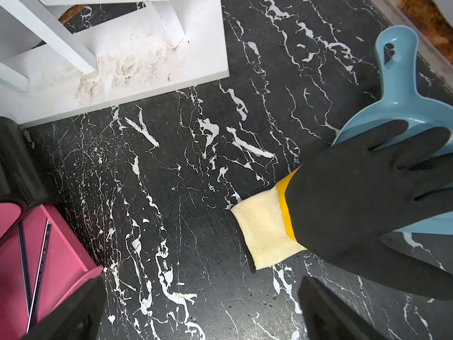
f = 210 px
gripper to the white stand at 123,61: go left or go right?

Left, no doubt.

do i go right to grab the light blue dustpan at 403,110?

yes

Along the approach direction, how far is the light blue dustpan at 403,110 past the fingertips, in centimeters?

About 16.8 cm.

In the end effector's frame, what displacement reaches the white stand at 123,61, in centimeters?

The hand-frame displacement from the fingertips to the white stand at 123,61 is 13.5 cm left, 8.4 cm up and 32.3 cm forward.

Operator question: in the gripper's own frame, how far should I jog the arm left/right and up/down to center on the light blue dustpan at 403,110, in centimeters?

It's 21.6 cm right and 4.1 cm up in the gripper's frame.

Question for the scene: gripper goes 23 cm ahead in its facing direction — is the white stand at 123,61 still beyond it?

yes

